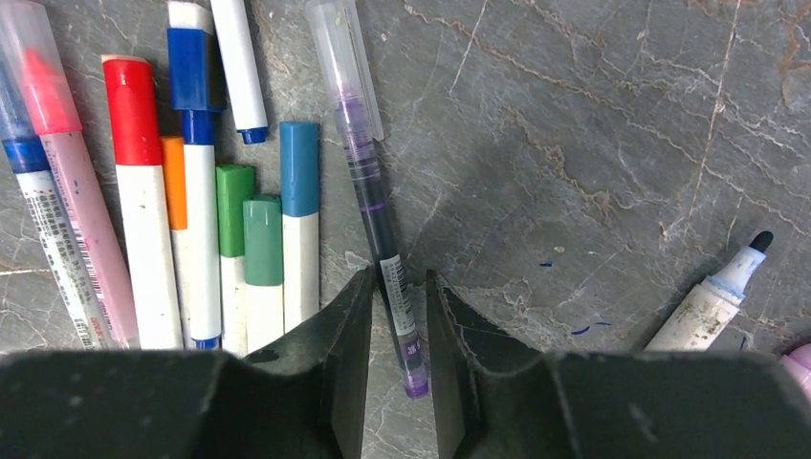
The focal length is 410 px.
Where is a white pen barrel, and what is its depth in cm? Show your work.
Position in the image: (142, 191)
Edges: (128, 259), (171, 254)
Size in the image = sqrt((171 - 128)^2 + (259 - 254)^2) = 43 px
Actual size ≈ 1.3 cm
Depth = focal length * actual size / size in the image = 410 * 1.3 / 43 = 12.4 cm
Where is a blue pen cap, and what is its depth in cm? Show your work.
Position in the image: (195, 64)
Edges: (194, 28), (198, 110)
Size in the image = sqrt((198 - 194)^2 + (110 - 28)^2) = 82 px
Actual size ≈ 2.3 cm
Depth = focal length * actual size / size in the image = 410 * 2.3 / 82 = 11.5 cm
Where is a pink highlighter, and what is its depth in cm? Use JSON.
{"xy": [29, 45], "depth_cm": 12.6}
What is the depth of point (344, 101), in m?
0.130
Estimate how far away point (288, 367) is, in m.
0.066
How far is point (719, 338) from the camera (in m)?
0.158
